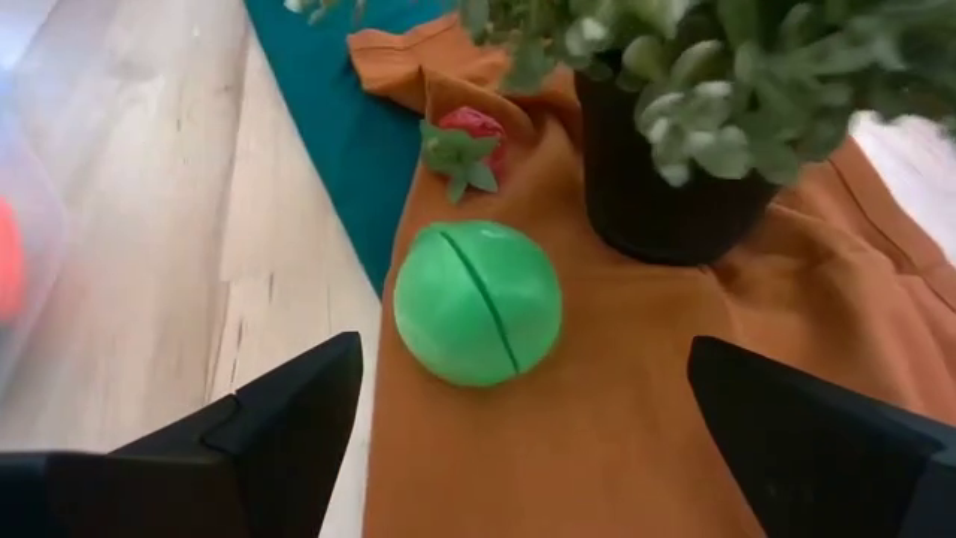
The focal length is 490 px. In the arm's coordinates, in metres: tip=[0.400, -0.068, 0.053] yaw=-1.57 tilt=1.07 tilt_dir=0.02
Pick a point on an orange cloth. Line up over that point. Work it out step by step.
Orange cloth: pixel (569, 453)
Where the gripper would land: (511, 442)
Error right in the image ≈ 0.017 m
Error up in the image ≈ -0.004 m
Image right, in the arm's axes = (cos(yaw), sin(yaw)) = (cos(-1.57), sin(-1.57)) = (0.001, -1.000)
Image up, in the arm's axes = (-sin(yaw), cos(yaw)) = (1.000, 0.001)
Move = error right × image right + error up × image up = 0.017 × (0.001, -1.000) + (-0.004) × (1.000, 0.001) = (-0.004, -0.017) m
Goal = tip + move = (0.400, -0.068) + (-0.004, -0.017) = (0.396, -0.085) m
Distance to move = √((-0.004)² + (-0.017)²) = 0.017 m
Already lined up (within 0.02 m)? 0.017 < 0.02, so yes
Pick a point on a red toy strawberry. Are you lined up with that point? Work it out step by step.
Red toy strawberry: pixel (463, 142)
Where the gripper would land: (511, 442)
Error right in the image ≈ -0.016 m
Error up in the image ≈ 0.111 m
Image right, in the arm's axes = (cos(yaw), sin(yaw)) = (cos(-1.57), sin(-1.57)) = (0.001, -1.000)
Image up, in the arm's axes = (-sin(yaw), cos(yaw)) = (1.000, 0.001)
Move = error right × image right + error up × image up = -0.016 × (0.001, -1.000) + 0.111 × (1.000, 0.001) = (0.111, 0.016) m
Goal = tip + move = (0.400, -0.068) + (0.111, 0.016) = (0.511, -0.052) m
Distance to move = √(0.111² + 0.016²) = 0.112 m
Lined up (within 0.02 m)? 0.112 ≥ 0.02, so no
